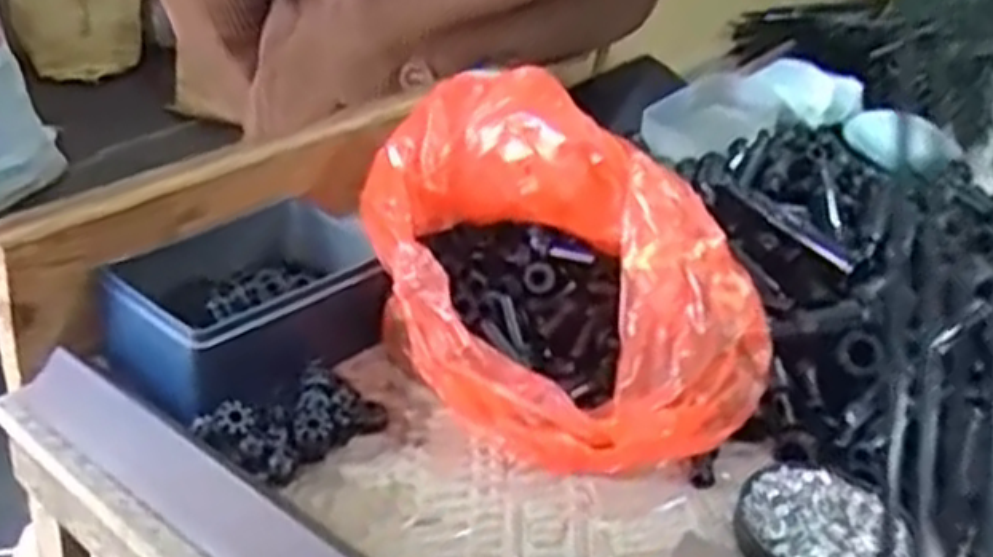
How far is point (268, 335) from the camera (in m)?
0.60
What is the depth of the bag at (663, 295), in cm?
60.4
